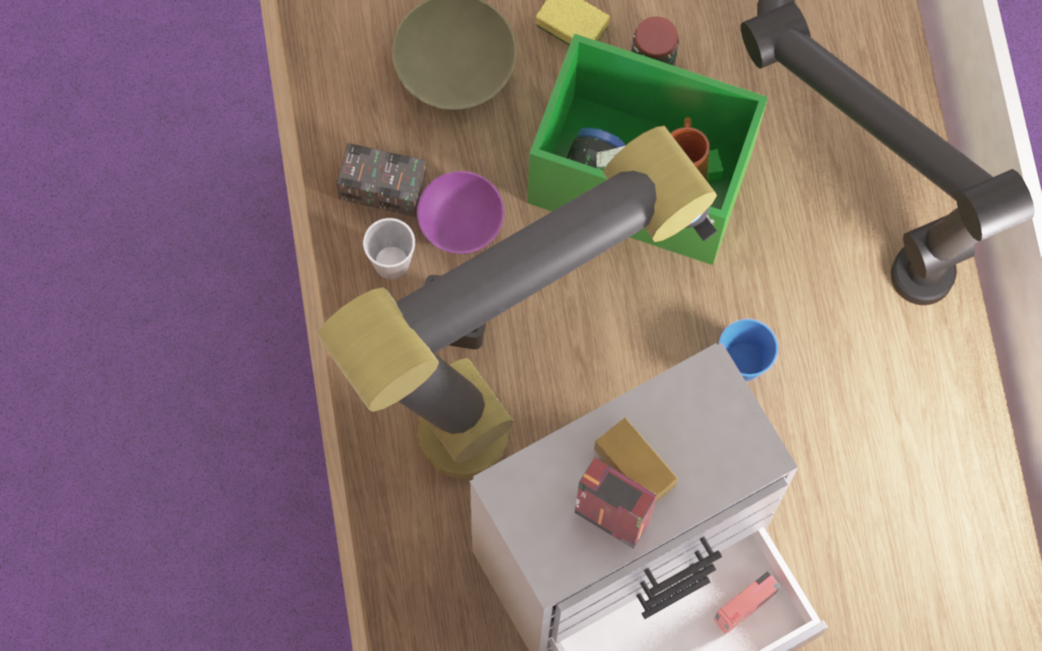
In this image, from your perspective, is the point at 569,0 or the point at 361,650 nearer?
the point at 361,650

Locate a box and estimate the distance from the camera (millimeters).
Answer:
(615,502), 3106 millimeters

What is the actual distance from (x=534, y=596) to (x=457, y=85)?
0.990m

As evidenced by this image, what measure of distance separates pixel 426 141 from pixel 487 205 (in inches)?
5.69

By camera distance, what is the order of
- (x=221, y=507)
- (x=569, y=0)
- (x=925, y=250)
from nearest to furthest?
(x=925, y=250)
(x=569, y=0)
(x=221, y=507)

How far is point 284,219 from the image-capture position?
482.5cm

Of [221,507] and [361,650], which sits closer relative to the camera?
[361,650]

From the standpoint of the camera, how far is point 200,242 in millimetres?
4810

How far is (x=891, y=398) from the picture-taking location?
3815mm

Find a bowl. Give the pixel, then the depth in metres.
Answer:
(454, 53), 3.959 metres

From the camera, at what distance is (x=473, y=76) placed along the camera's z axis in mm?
3949

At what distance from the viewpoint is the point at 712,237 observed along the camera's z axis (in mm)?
3751

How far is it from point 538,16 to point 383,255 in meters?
0.450

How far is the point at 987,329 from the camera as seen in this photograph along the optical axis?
3847mm

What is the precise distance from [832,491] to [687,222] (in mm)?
619

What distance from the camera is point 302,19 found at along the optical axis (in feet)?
13.046

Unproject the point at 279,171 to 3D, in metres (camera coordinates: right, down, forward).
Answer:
(-0.462, -0.295, 4.852)

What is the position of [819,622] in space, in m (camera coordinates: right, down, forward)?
(0.418, 0.415, 3.551)

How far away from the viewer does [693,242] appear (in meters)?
3.805
